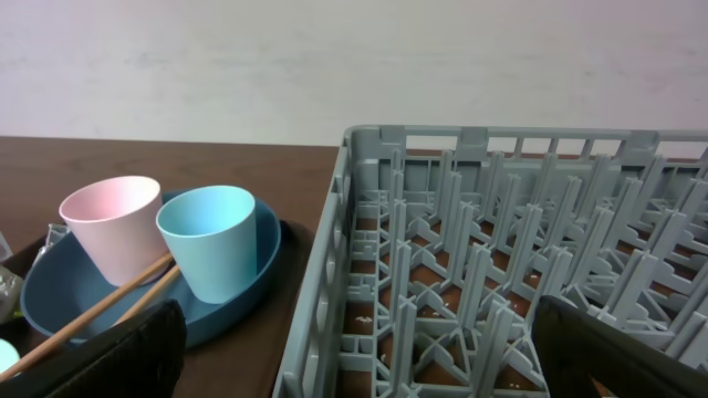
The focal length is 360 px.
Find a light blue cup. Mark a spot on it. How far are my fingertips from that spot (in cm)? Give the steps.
Where the fingertips would meet: pixel (349, 329), depth ≈ 9.5 cm
Light blue cup: pixel (205, 219), depth ≈ 31.6 cm
Forward = object depth - fingertip depth = 31.6 - 9.5 = 22.1 cm
Right of the fingertips ≈ -12.8 cm
Down from the fingertips ≈ -1.5 cm
Total distance = sqrt(forward^2 + right^2 + down^2) = sqrt(22.1^2 + (-12.8)^2 + (-1.5)^2) = 25.6 cm
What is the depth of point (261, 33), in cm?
54.1
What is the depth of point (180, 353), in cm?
9.6
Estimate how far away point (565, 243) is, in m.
0.351
